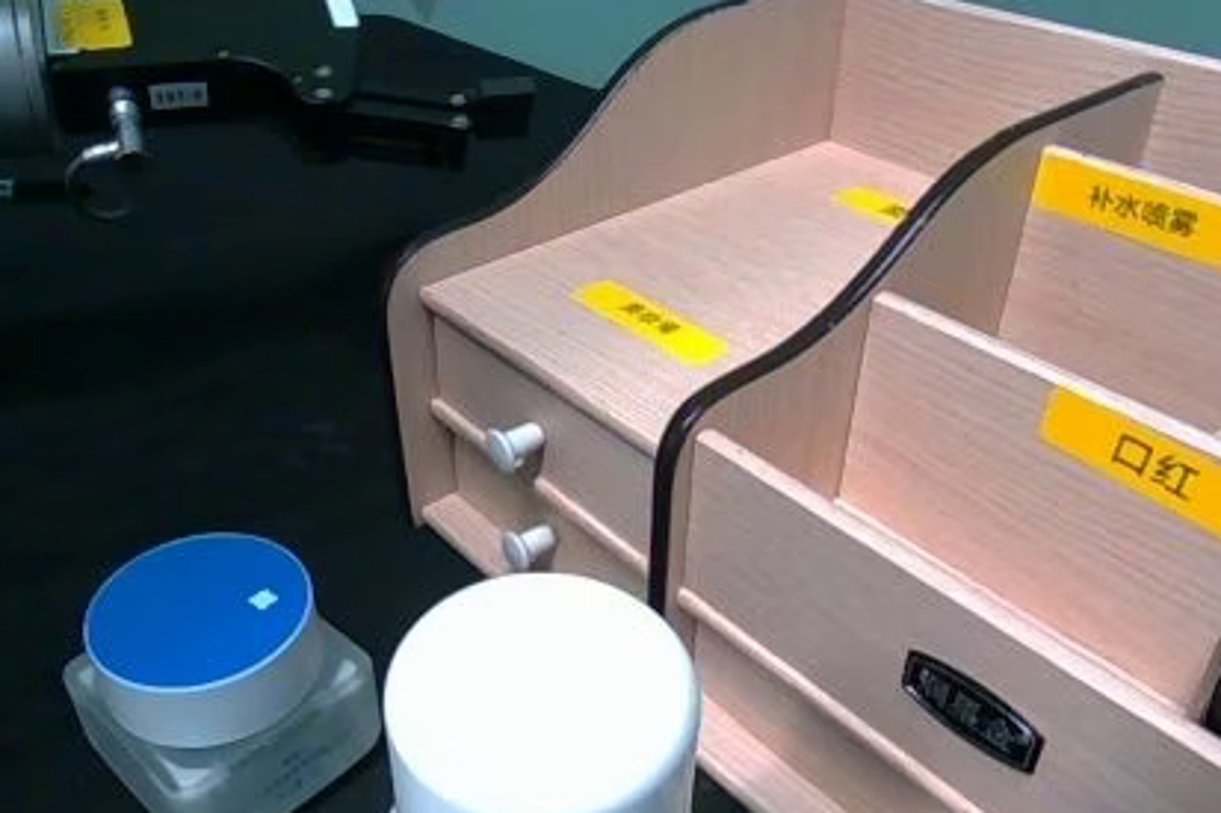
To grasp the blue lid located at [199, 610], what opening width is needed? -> 53 mm
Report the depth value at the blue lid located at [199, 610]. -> 274 mm
